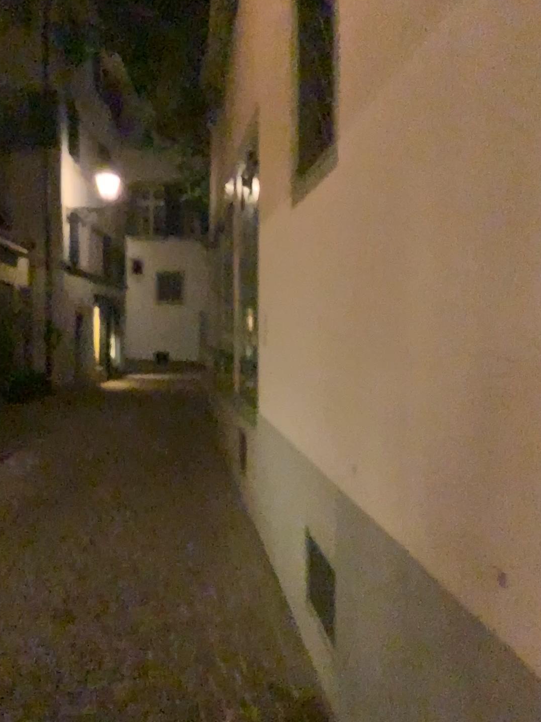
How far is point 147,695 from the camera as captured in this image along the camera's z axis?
325cm

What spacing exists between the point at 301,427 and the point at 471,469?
2115 millimetres

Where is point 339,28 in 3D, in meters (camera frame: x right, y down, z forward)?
(0.24, -1.17, 2.88)

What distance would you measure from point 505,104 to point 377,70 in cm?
101

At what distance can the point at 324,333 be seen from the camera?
10.7 feet

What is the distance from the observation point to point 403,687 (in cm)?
214

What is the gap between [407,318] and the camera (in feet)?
7.15

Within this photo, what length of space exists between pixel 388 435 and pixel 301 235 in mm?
1878

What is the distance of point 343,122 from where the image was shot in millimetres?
2901

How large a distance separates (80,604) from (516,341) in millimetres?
3482

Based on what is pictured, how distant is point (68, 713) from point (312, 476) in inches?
53.5

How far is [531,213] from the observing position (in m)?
1.41

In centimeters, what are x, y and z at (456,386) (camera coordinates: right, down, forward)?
(41, 6, 180)

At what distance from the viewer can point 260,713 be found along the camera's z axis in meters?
3.08

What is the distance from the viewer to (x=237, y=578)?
478 cm

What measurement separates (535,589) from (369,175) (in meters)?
1.53

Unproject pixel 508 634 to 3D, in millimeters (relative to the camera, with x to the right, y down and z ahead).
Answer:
(435, 499, 1487)

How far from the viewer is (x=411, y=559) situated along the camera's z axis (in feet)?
6.92
